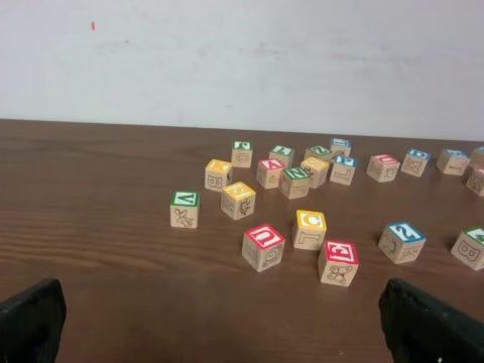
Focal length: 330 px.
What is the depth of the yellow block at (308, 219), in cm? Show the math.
Actual size ≈ 3.0 cm
Opposite edges: (297, 218), (325, 221)
Size in the image = sqrt((325 - 297)^2 + (221 - 218)^2) = 28 px
Distance from the camera = focal length * actual size / size in the image = 330 * 3.0 / 28 = 35.4 cm
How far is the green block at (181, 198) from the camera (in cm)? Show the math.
Actual size ≈ 3.1 cm
Opposite edges: (171, 198), (199, 198)
Size in the image = 199 - 171 = 28 px
Distance from the camera = focal length * actual size / size in the image = 330 * 3.1 / 28 = 36.5 cm
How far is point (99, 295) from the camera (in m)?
0.290
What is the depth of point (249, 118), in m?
0.618
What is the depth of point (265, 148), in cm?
55.9
